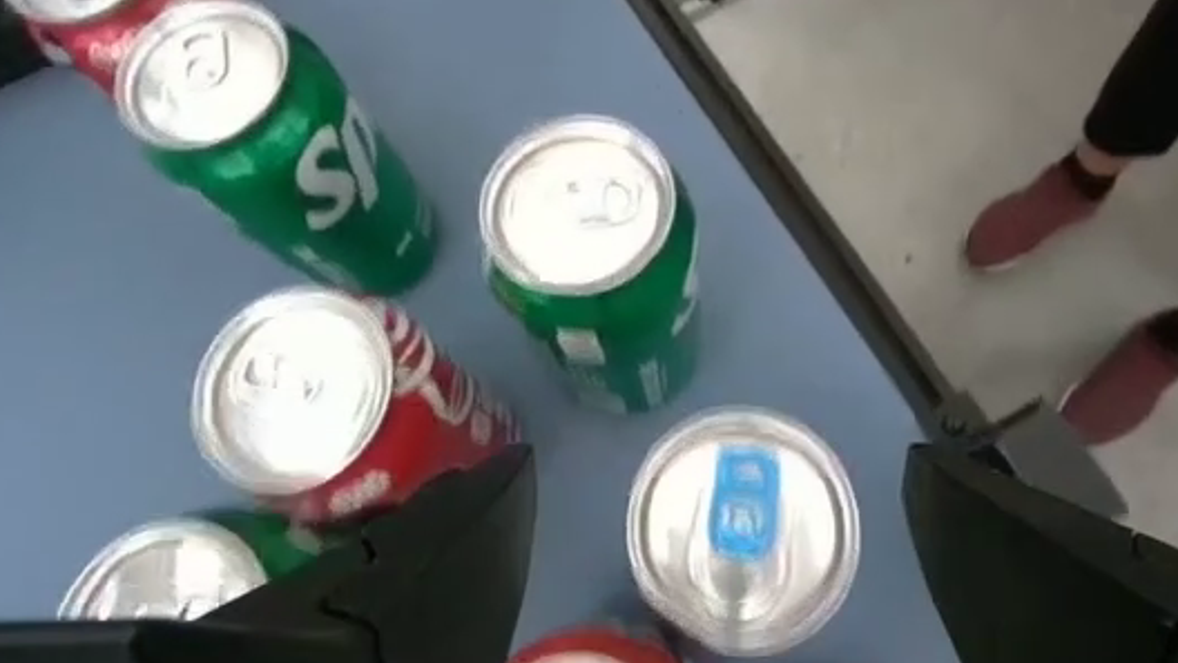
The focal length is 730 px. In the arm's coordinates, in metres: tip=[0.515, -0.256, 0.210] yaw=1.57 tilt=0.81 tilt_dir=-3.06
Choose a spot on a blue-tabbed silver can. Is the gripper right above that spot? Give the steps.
Blue-tabbed silver can: at (741, 527)
Spot straight below the gripper: (721, 547)
Error right in the picture ≈ 0.005 m
Error up in the picture ≈ 0.004 m
Picture right, in the arm's axes = (cos(yaw), sin(yaw)) = (cos(1.57), sin(1.57)) = (0.001, 1.000)
Picture up, in the arm's axes = (-sin(yaw), cos(yaw)) = (-1.000, 0.001)
Move = error right × picture right + error up × picture up = 0.005 × (0.001, 1.000) + 0.004 × (-1.000, 0.001) = (-0.004, 0.005) m
Goal = tip + move = (0.515, -0.256) + (-0.004, 0.005) = (0.511, -0.251) m
Length of the move = √((-0.004)² + 0.005²) = 0.006 m
Lined up (within 0.02 m)? 0.006 < 0.02, so yes
